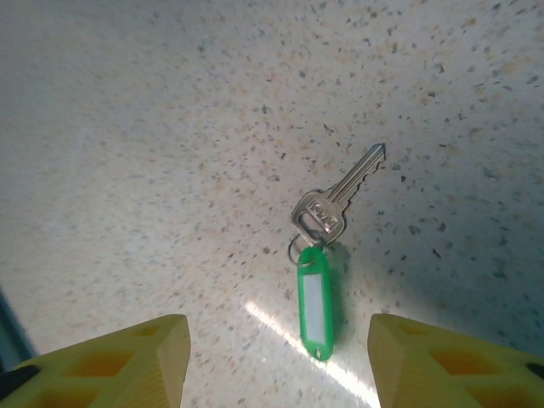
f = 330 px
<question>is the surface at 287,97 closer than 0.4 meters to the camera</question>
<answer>yes</answer>
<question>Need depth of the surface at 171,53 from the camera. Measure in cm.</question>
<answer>22.7 centimeters</answer>
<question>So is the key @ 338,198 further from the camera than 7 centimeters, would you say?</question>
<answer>yes</answer>
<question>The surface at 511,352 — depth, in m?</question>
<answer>0.067 meters</answer>
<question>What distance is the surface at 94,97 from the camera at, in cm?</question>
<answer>27.7 centimeters</answer>
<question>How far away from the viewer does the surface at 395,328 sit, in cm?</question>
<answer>7.9 centimeters</answer>
